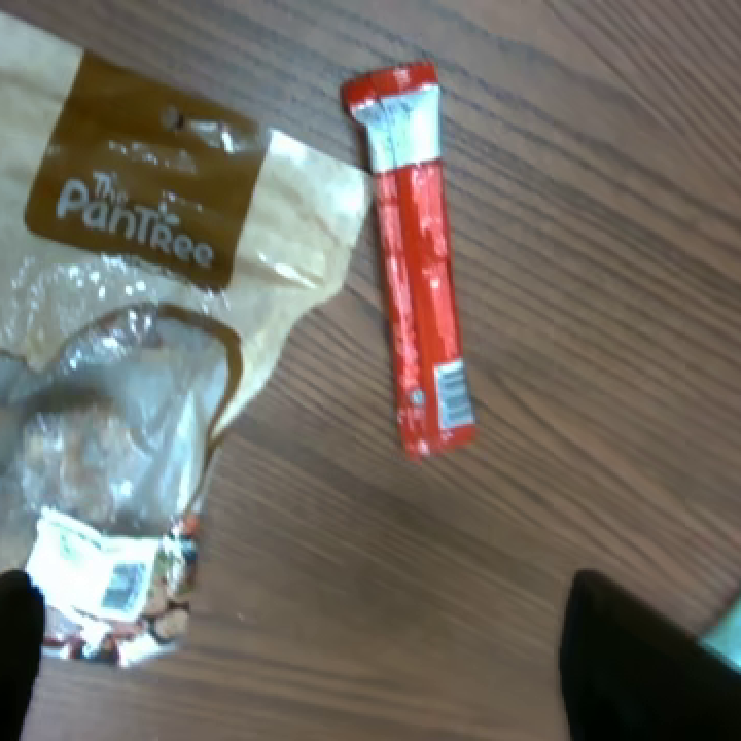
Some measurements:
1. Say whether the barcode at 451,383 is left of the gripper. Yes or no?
no
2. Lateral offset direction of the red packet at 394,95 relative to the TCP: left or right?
right
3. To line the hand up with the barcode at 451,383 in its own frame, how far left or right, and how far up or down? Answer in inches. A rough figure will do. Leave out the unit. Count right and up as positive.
[3, -2]
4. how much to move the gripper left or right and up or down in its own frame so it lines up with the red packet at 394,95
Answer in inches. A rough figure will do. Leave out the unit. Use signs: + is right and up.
[1, 2]
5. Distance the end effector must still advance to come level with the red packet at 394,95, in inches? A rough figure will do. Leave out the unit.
7
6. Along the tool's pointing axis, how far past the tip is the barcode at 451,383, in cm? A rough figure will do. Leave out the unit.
18
